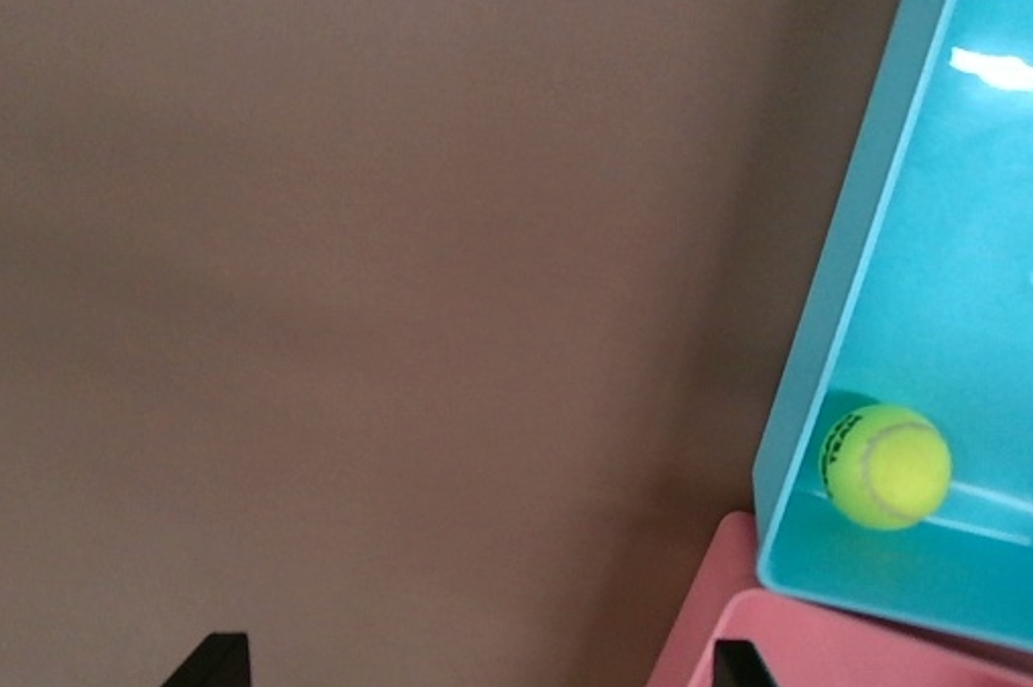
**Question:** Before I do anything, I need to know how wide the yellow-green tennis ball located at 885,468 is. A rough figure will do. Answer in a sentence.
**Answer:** Side to side, the width of the yellow-green tennis ball located at 885,468 is about 7 centimeters.

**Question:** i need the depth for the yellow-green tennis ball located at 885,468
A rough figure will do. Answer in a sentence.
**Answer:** Relative to the camera, the yellow-green tennis ball located at 885,468 sits at a depth of 41 centimeters.

